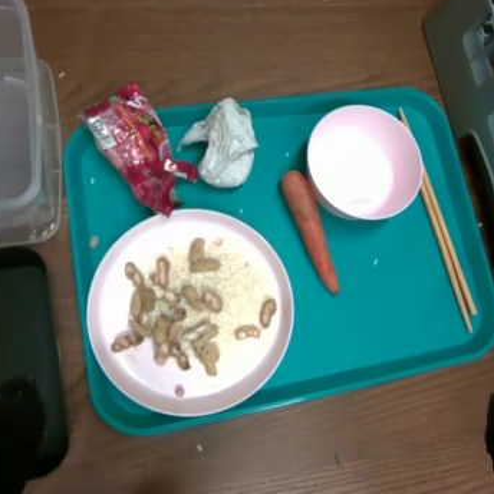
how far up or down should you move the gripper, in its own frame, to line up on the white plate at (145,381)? down: 230 millimetres
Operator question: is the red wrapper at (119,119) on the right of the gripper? no
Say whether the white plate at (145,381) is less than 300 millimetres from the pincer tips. no
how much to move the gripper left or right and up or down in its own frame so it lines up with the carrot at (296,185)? right: 28 millimetres, down: 86 millimetres
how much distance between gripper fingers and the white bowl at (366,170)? 427 millimetres
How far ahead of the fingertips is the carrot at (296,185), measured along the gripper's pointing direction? 365 millimetres
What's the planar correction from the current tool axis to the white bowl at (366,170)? right: 104 millimetres, down: 82 millimetres
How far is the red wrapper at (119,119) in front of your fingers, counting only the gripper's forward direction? 370 millimetres
